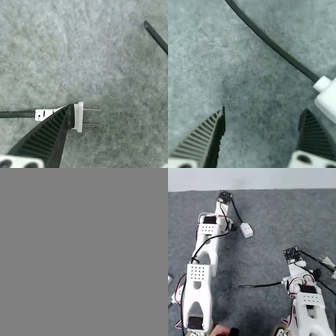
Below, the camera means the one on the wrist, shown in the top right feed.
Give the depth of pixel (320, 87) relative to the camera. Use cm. 12.6 cm
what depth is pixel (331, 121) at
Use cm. 13.1 cm
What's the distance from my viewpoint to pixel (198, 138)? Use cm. 8.8 cm
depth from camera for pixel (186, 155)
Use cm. 7.6 cm
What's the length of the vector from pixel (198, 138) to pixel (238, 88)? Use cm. 6.4 cm
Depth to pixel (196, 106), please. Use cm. 14.3 cm
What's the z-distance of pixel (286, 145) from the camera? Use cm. 13.1 cm
